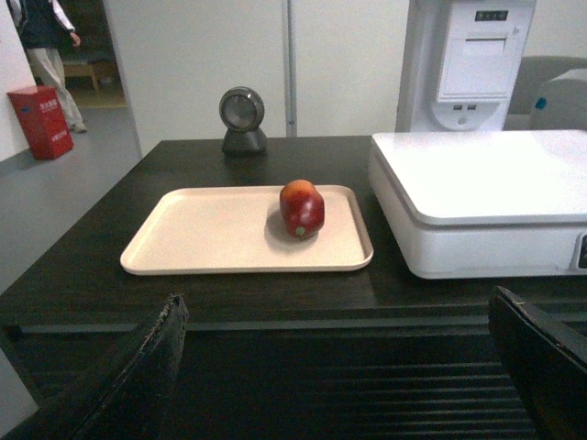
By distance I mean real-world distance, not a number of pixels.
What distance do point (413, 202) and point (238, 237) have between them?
23.2 centimetres

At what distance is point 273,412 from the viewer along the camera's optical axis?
1.404 ft

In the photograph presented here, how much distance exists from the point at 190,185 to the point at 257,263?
0.284m

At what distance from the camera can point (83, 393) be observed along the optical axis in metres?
0.067

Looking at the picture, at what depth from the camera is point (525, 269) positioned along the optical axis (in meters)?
0.377

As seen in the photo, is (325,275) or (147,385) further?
(325,275)

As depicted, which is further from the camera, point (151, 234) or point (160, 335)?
point (151, 234)

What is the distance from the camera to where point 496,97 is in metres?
0.608

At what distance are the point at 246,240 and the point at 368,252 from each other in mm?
160

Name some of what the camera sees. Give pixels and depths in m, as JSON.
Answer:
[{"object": "mango", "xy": [302, 209], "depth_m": 0.461}]

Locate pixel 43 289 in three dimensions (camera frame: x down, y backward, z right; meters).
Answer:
(0.069, -0.411, -0.292)

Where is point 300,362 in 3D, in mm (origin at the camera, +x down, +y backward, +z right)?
(145, -395, -3)

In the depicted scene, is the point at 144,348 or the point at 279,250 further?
the point at 279,250

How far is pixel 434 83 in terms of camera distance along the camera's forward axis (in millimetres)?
615

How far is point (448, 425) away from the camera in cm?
45.0

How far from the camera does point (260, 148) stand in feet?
2.573

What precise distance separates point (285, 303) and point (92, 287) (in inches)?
8.71

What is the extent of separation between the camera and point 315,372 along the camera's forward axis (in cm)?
40.2
